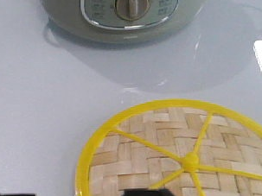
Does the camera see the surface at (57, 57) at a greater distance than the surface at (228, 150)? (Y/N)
Y

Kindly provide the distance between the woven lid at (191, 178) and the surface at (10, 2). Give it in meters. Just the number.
0.426

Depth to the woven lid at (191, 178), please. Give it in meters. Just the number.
0.407

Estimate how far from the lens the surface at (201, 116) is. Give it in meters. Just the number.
0.481

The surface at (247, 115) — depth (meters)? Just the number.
0.518

